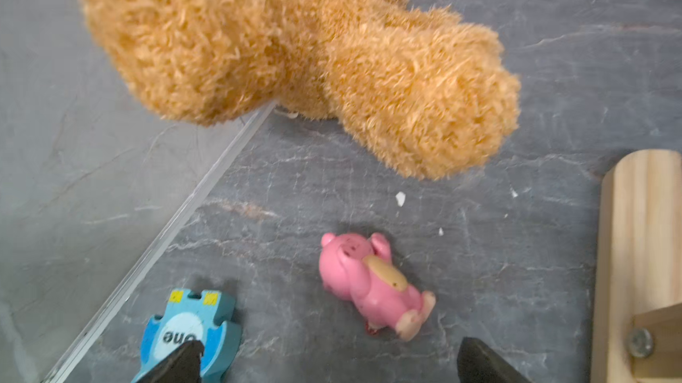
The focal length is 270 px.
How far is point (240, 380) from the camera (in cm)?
15.3
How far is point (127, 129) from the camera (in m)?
0.221
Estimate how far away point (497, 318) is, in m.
0.142
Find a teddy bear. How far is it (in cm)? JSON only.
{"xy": [210, 48], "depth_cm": 9.8}
